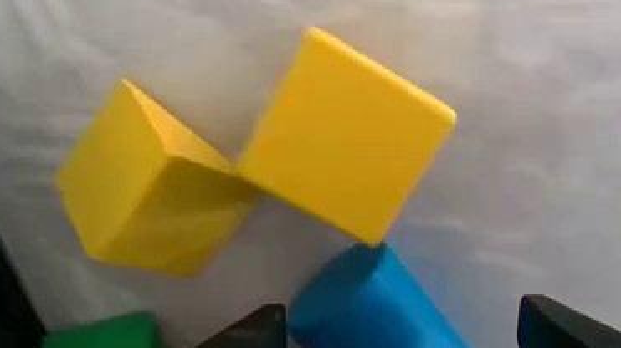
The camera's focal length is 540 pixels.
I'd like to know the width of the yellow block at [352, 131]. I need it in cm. 2.8 cm, roughly.
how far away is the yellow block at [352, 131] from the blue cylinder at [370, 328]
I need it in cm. The distance is about 4.3 cm.
